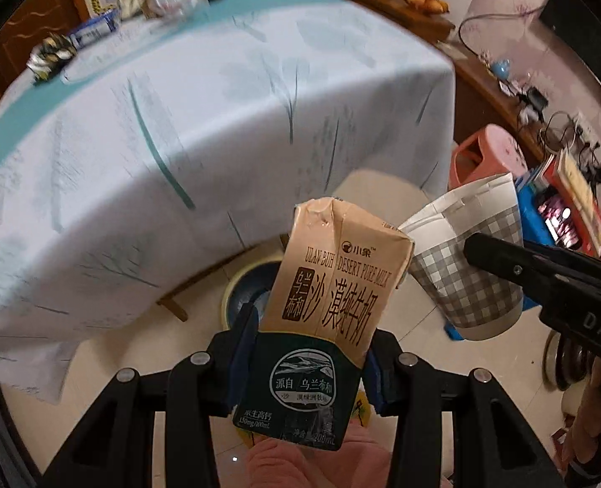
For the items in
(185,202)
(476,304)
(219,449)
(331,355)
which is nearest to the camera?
(331,355)

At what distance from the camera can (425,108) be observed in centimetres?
25.6

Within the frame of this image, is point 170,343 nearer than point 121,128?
No

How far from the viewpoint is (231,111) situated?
0.145 m

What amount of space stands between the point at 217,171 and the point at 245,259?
0.641m

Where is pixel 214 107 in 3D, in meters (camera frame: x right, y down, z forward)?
(-0.057, -0.089, 0.146)

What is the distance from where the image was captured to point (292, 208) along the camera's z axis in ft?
0.913

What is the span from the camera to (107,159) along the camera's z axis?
13.0 centimetres

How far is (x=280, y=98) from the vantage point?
15.2 cm

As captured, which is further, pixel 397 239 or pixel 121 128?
pixel 121 128

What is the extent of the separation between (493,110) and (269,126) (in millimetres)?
1147

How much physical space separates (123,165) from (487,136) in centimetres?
101.5

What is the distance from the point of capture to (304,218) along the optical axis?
9.8 cm

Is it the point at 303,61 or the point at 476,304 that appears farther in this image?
the point at 303,61

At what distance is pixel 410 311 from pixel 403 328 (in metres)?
0.063

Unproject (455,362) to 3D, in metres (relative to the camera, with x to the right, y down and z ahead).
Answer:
(0.540, 0.410, 0.714)

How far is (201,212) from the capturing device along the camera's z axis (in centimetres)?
18.4

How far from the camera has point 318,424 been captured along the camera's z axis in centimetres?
7.5

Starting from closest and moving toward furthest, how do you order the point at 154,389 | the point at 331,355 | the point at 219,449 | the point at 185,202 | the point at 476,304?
the point at 154,389 < the point at 331,355 < the point at 476,304 < the point at 185,202 < the point at 219,449

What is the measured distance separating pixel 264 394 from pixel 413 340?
2.603 ft

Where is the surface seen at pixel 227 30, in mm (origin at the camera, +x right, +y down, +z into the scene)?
(-75, -220, 190)

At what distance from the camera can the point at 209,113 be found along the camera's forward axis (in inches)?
5.67

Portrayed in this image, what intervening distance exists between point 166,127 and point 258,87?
6.8cm
